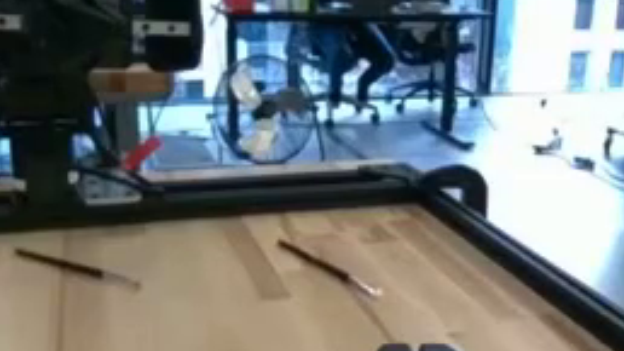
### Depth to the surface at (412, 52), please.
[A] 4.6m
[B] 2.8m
A

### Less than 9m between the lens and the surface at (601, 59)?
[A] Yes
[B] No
A

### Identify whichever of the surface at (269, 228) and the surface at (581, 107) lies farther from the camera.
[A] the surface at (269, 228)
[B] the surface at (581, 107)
B

